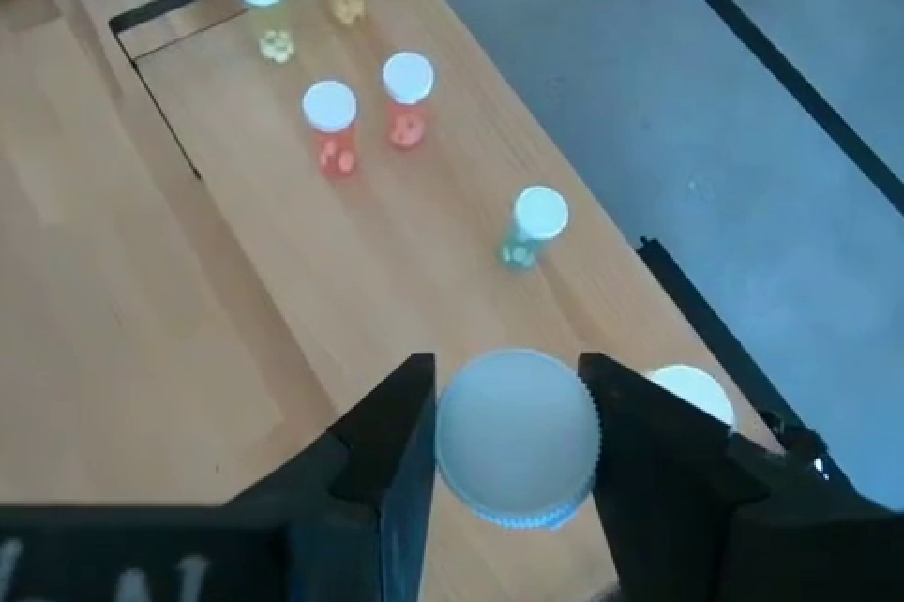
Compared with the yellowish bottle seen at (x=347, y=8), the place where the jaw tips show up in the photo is lower.
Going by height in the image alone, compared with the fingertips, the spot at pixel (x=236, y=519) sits lower.
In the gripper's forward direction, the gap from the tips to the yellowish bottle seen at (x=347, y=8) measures 32 cm.
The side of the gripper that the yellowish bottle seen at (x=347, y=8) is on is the left.
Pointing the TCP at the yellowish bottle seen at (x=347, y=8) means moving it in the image up.
